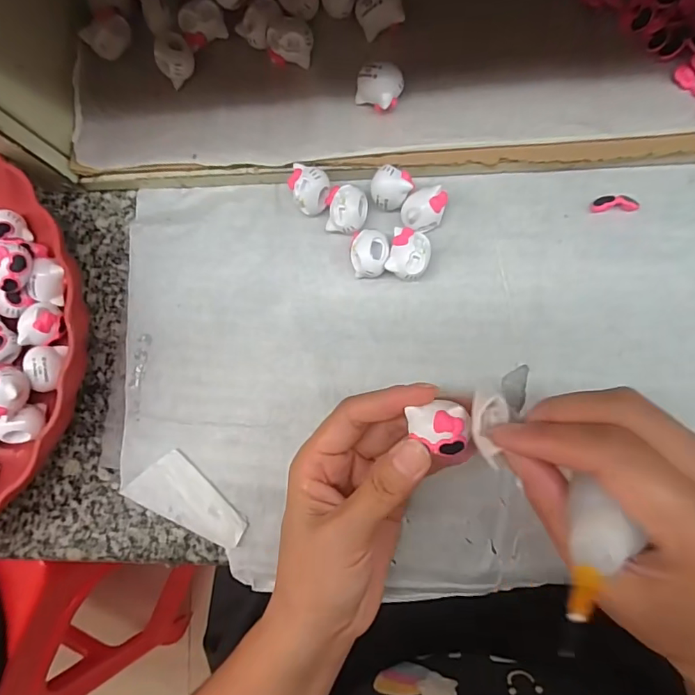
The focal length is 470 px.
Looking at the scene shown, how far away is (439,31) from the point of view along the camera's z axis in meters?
0.27

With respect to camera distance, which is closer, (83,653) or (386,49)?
(386,49)

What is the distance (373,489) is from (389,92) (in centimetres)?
19.7

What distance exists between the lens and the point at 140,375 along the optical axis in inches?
10.78

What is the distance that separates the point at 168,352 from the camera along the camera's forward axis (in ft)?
0.90

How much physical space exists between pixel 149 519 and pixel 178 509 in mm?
24

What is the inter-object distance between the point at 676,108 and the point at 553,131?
0.06 metres

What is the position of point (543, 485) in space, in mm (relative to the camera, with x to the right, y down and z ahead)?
(69, 48, 167)

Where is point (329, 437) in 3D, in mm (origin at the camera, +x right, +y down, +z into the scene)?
(-8, 40, 211)

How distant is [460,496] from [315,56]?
0.834ft

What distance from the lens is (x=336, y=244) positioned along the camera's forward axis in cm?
27.2

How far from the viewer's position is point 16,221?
27.9 centimetres

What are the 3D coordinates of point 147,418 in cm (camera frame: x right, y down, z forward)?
(-11.5, 4.1, 27.3)

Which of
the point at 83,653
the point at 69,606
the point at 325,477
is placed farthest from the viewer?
the point at 83,653

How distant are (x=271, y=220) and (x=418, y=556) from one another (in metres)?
0.20

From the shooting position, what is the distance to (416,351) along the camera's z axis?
0.843 ft

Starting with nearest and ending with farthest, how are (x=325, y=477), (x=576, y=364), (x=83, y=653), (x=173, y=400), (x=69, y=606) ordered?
(x=325, y=477) < (x=576, y=364) < (x=173, y=400) < (x=69, y=606) < (x=83, y=653)

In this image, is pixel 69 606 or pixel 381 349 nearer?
pixel 381 349

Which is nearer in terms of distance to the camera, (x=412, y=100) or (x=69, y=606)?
(x=412, y=100)

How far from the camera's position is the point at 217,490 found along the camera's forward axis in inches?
10.30

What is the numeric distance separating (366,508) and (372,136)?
193mm

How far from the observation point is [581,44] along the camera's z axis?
0.843 feet

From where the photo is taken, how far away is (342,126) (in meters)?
0.26
